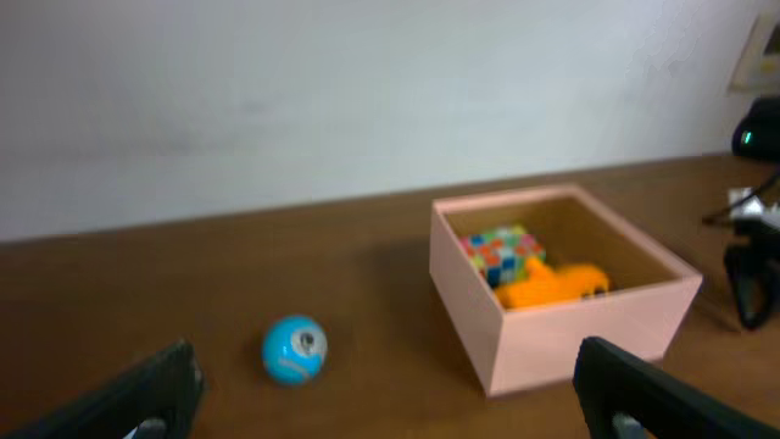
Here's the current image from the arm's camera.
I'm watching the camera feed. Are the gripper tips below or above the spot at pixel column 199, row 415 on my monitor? above
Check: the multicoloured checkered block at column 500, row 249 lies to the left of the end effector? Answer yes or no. no
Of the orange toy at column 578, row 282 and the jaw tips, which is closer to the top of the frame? the orange toy at column 578, row 282
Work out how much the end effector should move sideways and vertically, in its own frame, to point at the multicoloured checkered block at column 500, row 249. right: 12.3 centimetres / down: 15.4 centimetres
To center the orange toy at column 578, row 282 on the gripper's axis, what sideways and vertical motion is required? right: 18.2 centimetres / down: 15.0 centimetres
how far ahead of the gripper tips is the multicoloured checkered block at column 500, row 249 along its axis approximately 31.7 centimetres
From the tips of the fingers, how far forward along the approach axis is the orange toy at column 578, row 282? approximately 24.8 centimetres
